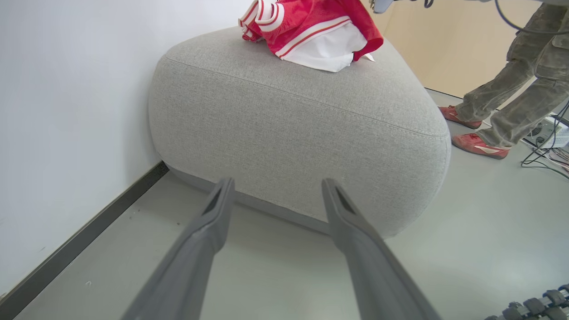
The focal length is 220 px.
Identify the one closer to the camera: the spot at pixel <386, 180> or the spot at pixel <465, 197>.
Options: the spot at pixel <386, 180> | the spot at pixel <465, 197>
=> the spot at pixel <386, 180>
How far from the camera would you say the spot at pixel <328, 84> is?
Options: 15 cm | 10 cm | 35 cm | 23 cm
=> 35 cm
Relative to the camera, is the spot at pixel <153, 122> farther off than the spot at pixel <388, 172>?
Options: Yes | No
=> Yes
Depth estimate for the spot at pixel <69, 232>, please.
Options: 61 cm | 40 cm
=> 40 cm
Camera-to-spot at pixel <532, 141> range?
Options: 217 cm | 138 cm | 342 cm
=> 138 cm
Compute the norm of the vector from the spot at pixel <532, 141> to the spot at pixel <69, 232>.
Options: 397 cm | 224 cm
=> 224 cm
